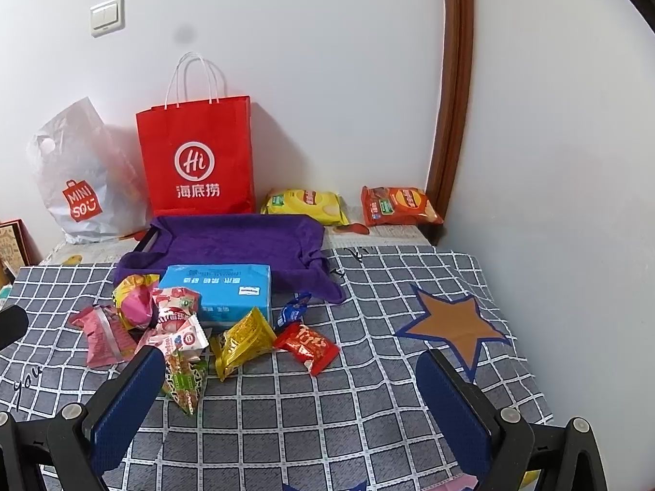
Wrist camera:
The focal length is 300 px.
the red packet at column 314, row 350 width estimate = 0.042 meters
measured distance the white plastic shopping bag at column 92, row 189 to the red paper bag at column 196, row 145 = 0.248 meters
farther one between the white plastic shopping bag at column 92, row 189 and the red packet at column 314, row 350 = the white plastic shopping bag
